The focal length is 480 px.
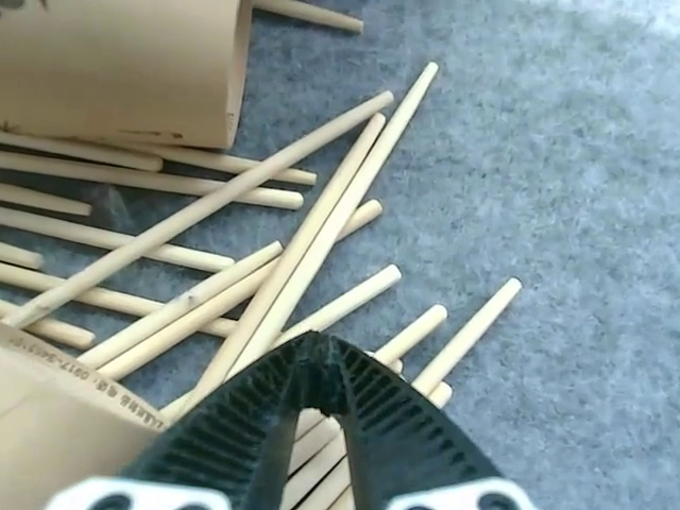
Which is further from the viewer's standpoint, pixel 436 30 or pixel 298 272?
pixel 436 30

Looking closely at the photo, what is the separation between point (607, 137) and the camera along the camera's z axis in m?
0.169

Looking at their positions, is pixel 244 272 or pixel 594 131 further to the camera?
pixel 594 131

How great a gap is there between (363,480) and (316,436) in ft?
0.175

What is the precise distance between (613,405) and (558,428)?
0.062 ft

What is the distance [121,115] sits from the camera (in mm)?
123

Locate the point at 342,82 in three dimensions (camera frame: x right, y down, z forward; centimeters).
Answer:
(-0.3, -6.2, 17.0)

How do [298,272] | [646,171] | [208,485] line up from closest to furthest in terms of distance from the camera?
[208,485], [298,272], [646,171]

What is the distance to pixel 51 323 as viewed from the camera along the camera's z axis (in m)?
0.141

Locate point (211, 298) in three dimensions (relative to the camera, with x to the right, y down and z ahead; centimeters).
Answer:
(-4.2, 1.3, 14.2)

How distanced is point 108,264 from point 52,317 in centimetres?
2.5

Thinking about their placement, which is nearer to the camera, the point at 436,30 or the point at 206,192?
the point at 206,192

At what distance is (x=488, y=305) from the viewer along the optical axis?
146 millimetres

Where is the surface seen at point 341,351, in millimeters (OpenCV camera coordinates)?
(-3, 23, 116)

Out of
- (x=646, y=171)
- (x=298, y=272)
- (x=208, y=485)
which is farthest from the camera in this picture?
(x=646, y=171)

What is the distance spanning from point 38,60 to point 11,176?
0.064m

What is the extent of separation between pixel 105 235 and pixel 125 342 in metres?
0.035

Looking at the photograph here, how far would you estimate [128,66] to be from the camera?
4.46 inches

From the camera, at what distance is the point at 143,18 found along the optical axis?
0.110 m

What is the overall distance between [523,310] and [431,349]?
3.2 cm

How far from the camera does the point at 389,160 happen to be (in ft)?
0.535

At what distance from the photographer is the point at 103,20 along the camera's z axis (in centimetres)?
10.8

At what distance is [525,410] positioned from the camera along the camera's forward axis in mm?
145
